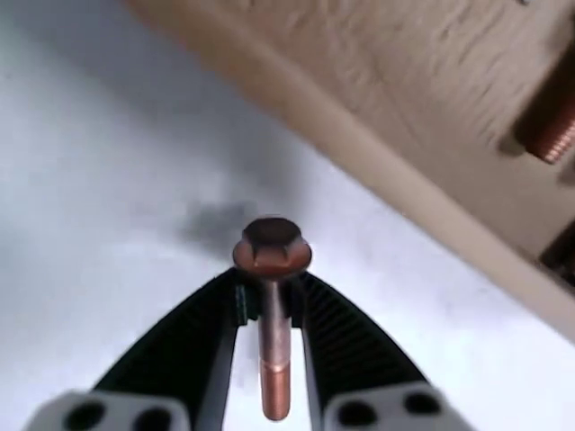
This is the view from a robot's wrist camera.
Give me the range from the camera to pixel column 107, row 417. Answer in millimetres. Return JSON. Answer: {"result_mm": 71}
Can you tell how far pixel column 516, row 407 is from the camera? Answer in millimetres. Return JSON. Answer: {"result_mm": 179}
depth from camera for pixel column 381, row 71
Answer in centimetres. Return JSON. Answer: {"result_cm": 11.1}
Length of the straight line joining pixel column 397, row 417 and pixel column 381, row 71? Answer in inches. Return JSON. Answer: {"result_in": 3.3}
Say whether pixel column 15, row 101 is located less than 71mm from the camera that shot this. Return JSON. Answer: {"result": false}
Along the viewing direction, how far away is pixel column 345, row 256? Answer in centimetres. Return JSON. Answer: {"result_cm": 13.7}
